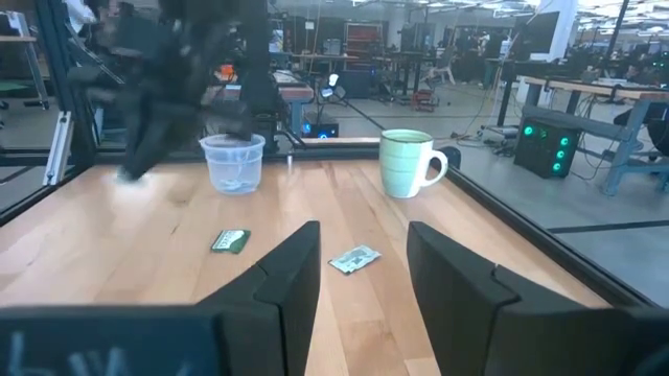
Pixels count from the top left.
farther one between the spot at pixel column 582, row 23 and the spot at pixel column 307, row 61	spot at pixel column 307, row 61
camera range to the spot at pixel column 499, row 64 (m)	4.27
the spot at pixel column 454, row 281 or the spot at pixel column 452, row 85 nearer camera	spot at pixel column 454, row 281
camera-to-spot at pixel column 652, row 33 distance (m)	3.05
